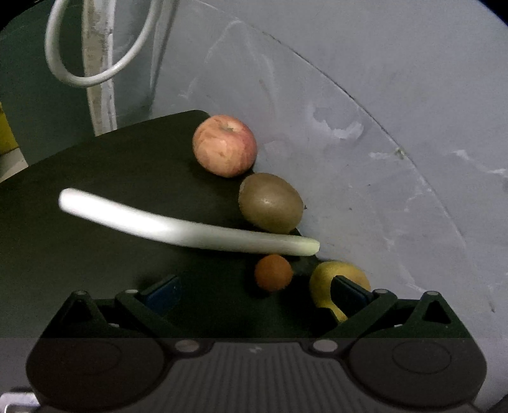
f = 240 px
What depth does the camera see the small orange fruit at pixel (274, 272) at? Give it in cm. Roughly 19.3 centimetres from the viewpoint.
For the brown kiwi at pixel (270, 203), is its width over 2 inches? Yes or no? Yes
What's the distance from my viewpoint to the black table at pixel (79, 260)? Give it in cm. 16.0 centimetres or so.
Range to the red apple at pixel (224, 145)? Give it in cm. Maybe 21.6 centimetres.
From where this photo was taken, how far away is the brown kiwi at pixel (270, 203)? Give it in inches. Roughly 8.2 inches.
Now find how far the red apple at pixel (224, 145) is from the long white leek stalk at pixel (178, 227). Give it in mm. About 89 millimetres, straight-line.
